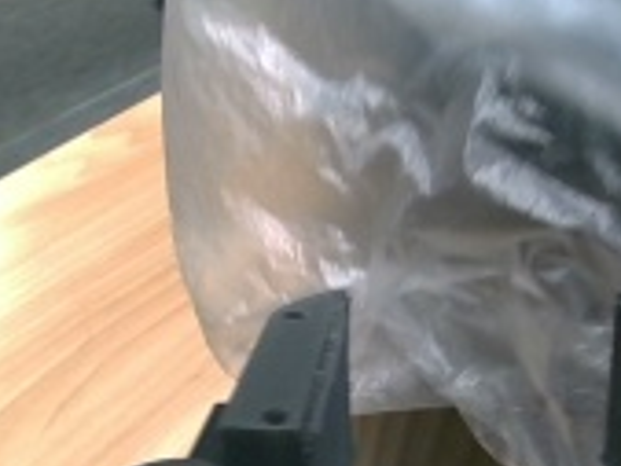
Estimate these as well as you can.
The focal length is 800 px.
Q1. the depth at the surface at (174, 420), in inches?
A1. About 14.6 in.

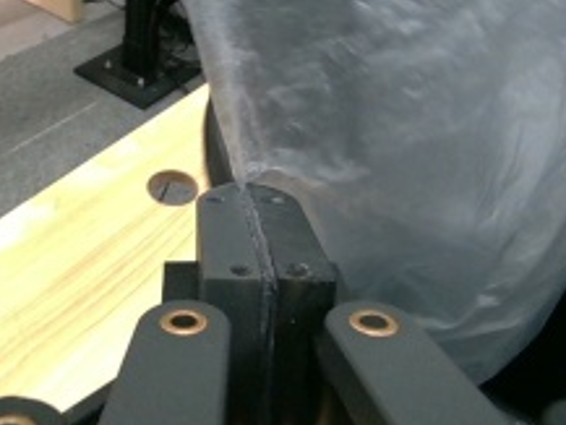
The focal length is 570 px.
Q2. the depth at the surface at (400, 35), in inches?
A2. About 5.2 in.

